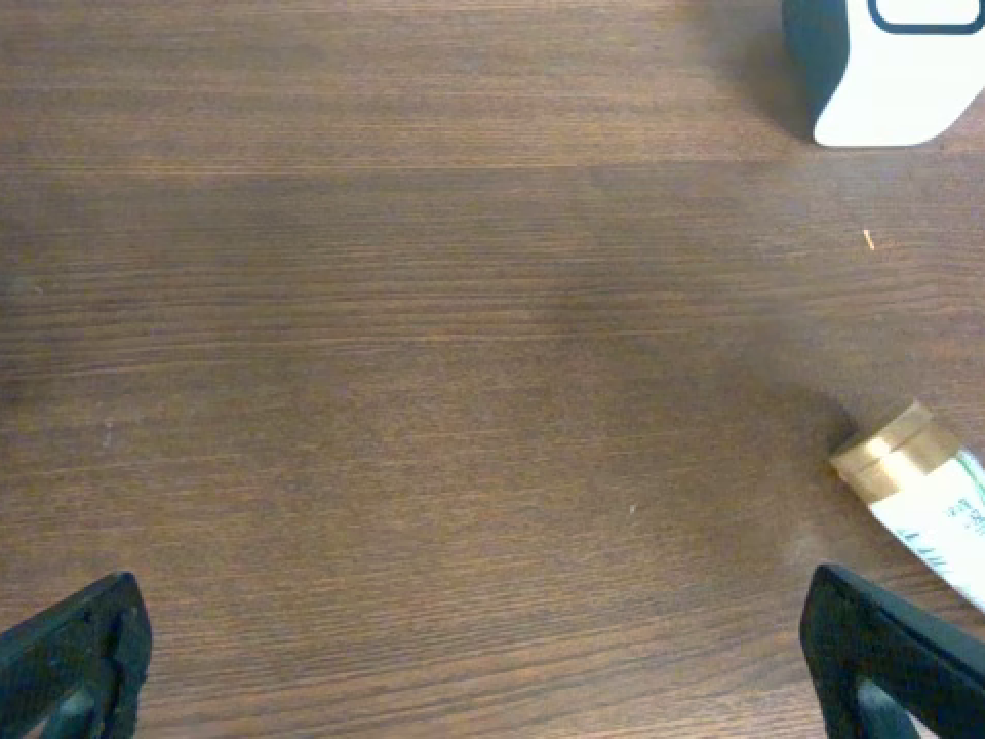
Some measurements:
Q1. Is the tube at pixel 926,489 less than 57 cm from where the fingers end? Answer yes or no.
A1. yes

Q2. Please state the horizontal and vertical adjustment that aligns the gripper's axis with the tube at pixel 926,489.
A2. right 18.1 cm, then down 8.9 cm

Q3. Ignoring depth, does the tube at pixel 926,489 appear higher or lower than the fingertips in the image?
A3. higher

